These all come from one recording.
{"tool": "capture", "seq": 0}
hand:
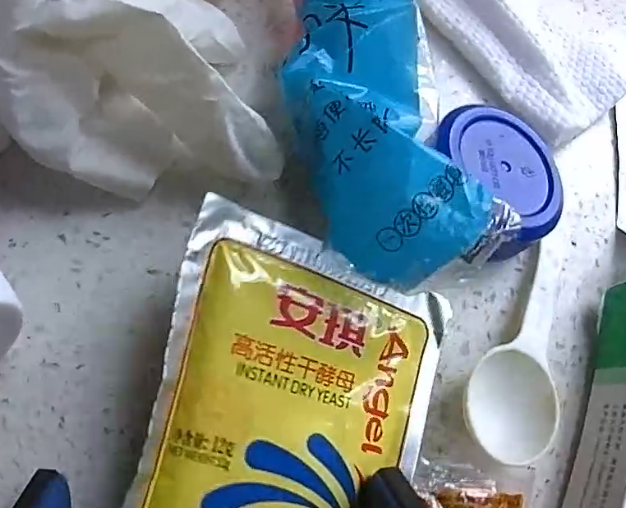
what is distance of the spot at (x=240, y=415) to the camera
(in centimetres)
~9.2cm
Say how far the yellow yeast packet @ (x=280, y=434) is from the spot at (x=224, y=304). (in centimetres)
~2.8cm
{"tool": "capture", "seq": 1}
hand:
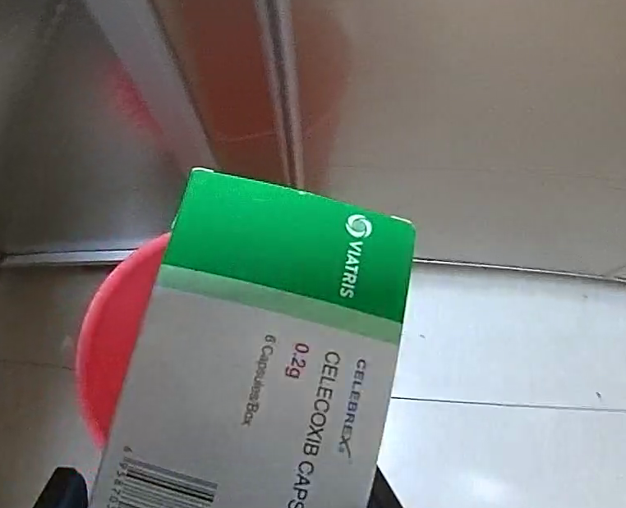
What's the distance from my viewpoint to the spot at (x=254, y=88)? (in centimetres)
~25.9cm
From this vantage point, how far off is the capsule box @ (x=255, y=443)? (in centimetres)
~8.9cm
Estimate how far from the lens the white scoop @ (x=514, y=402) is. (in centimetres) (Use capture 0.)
~11.6cm
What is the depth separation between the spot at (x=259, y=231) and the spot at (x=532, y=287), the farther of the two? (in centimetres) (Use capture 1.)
~48.5cm
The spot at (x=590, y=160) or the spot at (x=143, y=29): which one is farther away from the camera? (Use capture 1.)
the spot at (x=590, y=160)
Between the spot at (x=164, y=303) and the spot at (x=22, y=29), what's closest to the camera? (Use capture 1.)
the spot at (x=164, y=303)
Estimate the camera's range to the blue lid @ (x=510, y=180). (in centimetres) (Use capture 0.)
~13.4cm
